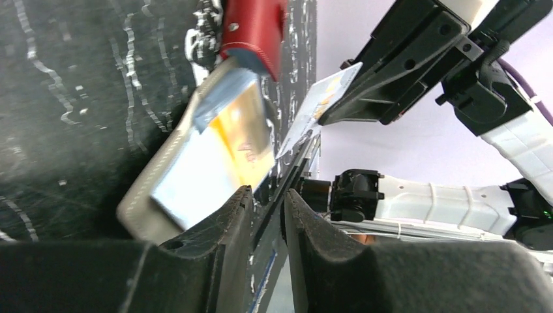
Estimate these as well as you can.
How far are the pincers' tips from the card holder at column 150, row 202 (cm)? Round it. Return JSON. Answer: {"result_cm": 6}
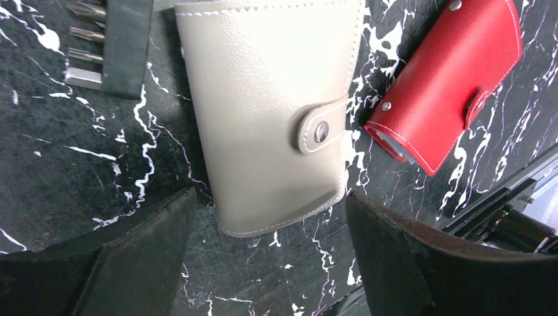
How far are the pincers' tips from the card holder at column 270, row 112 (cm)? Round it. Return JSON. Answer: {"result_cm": 5}
